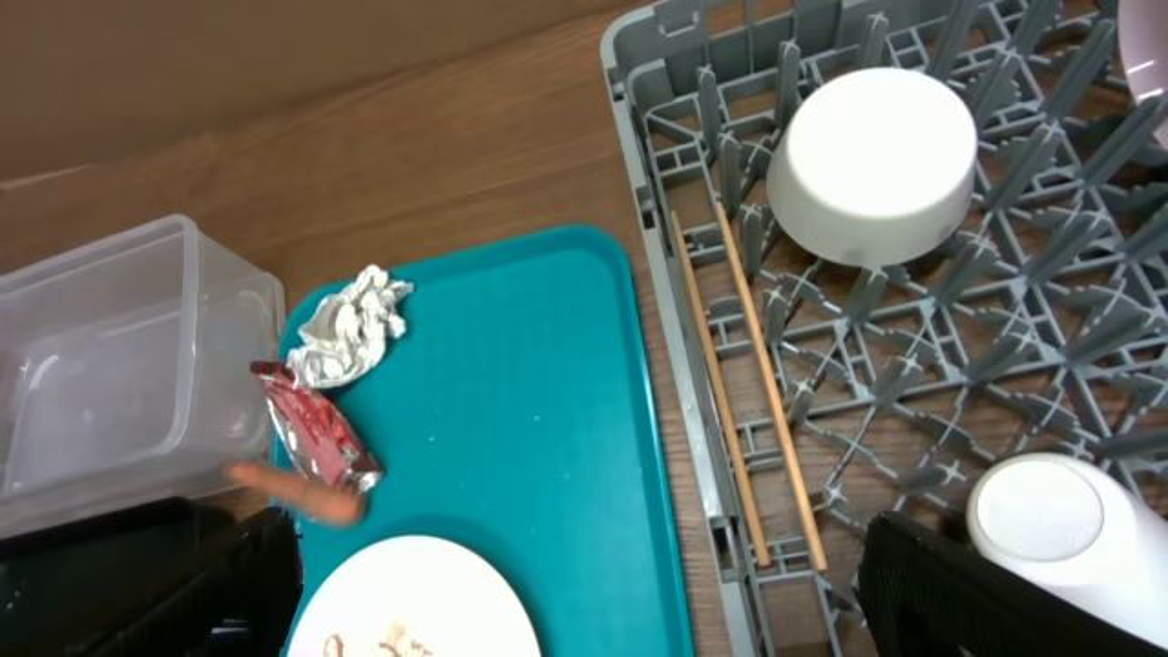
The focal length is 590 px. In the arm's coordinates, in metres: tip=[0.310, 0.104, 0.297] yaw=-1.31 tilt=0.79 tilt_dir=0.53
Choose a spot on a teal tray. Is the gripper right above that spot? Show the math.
Teal tray: pixel (500, 407)
Going straight down, the gripper lands at: (702, 530)
Offset right in the image ≈ -0.142 m
Offset up in the image ≈ 0.084 m
Image right, in the arm's axes = (cos(yaw), sin(yaw)) = (cos(-1.31), sin(-1.31)) = (0.258, -0.966)
Image up, in the arm's axes = (-sin(yaw), cos(yaw)) = (0.966, 0.258)
Move = offset right × image right + offset up × image up = -0.142 × (0.258, -0.966) + 0.084 × (0.966, 0.258) = (0.045, 0.159) m
Target = tip + move = (0.310, 0.104) + (0.045, 0.159) = (0.355, 0.263) m
Distance to move = √(0.045² + 0.159²) = 0.165 m
Lined up (within 0.02 m)? 0.165 ≥ 0.02, so no
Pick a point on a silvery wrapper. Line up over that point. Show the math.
Silvery wrapper: pixel (347, 334)
Going straight down, the gripper lands at: (702, 530)
Offset right in the image ≈ -0.261 m
Offset up in the image ≈ 0.141 m
Image right, in the arm's axes = (cos(yaw), sin(yaw)) = (cos(-1.31), sin(-1.31)) = (0.258, -0.966)
Image up, in the arm's axes = (-sin(yaw), cos(yaw)) = (0.966, 0.258)
Move = offset right × image right + offset up × image up = -0.261 × (0.258, -0.966) + 0.141 × (0.966, 0.258) = (0.069, 0.289) m
Target = tip + move = (0.310, 0.104) + (0.069, 0.289) = (0.379, 0.393) m
Distance to move = √(0.069² + 0.289²) = 0.297 m
Already lined up (within 0.02 m)? 0.297 ≥ 0.02, so no
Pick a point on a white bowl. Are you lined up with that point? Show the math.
White bowl: pixel (869, 176)
Going straight down, the gripper lands at: (702, 530)
Offset right in the image ≈ 0.107 m
Offset up in the image ≈ 0.186 m
Image right, in the arm's axes = (cos(yaw), sin(yaw)) = (cos(-1.31), sin(-1.31)) = (0.258, -0.966)
Image up, in the arm's axes = (-sin(yaw), cos(yaw)) = (0.966, 0.258)
Move = offset right × image right + offset up × image up = 0.107 × (0.258, -0.966) + 0.186 × (0.966, 0.258) = (0.207, -0.055) m
Target = tip + move = (0.310, 0.104) + (0.207, -0.055) = (0.517, 0.049) m
Distance to move = √(0.207² + (-0.055)²) = 0.214 m
Lined up (within 0.02 m)? 0.214 ≥ 0.02, so no
